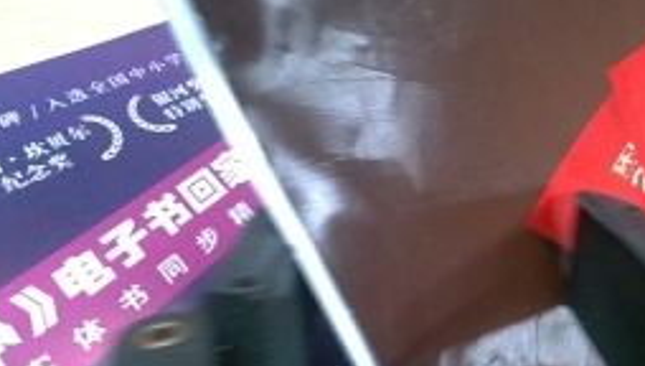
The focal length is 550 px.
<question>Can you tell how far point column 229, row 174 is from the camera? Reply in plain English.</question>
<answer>13.6 cm.</answer>
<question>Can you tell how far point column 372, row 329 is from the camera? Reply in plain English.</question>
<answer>10.4 cm.</answer>
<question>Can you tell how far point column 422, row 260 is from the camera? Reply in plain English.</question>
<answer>9.6 cm.</answer>
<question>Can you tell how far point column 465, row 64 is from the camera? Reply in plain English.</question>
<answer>9.6 cm.</answer>
